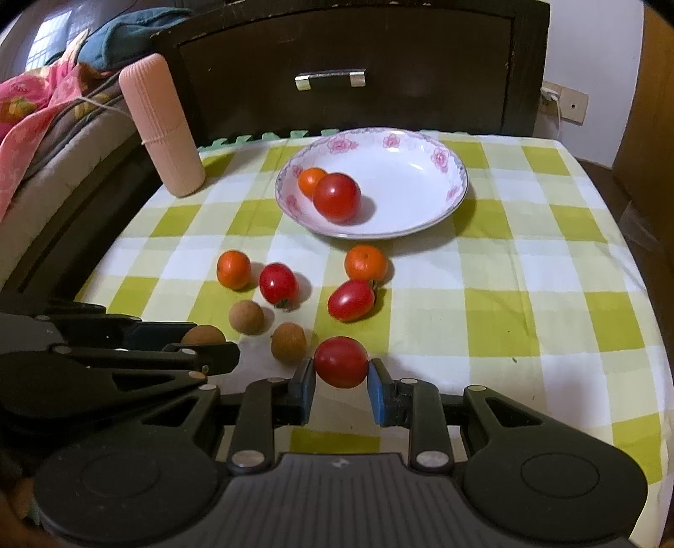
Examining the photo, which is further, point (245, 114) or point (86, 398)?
point (245, 114)

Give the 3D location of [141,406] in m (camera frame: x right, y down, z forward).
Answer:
(-0.060, 0.034, 0.076)

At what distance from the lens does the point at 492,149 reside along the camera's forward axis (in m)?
0.333

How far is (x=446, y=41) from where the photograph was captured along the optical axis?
0.270 m

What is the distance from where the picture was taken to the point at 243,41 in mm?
308

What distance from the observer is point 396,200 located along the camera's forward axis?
0.962 feet

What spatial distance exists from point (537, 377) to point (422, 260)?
13.2 cm

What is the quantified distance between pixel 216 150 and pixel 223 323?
0.320m

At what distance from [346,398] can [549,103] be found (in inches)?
33.43

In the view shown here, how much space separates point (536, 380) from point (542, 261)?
11.2 centimetres

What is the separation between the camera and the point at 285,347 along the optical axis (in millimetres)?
206

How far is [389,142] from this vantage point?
33.1cm

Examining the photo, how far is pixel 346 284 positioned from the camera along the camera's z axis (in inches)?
8.90

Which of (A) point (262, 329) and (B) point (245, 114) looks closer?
(A) point (262, 329)

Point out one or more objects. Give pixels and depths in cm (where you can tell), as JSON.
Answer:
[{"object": "metal handle", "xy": [330, 80], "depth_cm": 33.2}, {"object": "tall pink ribbed container", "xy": [162, 126], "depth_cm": 27.5}, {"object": "round tomato", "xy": [341, 361], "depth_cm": 14.0}, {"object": "white flowered plate", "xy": [420, 224]}]

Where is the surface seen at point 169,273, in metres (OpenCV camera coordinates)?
(-0.172, -0.020, 0.283)

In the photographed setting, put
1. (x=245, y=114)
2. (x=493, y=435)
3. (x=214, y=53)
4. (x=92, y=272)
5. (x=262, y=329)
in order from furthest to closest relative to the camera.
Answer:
1. (x=245, y=114)
2. (x=214, y=53)
3. (x=92, y=272)
4. (x=262, y=329)
5. (x=493, y=435)

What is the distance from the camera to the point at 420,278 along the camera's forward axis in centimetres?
24.5
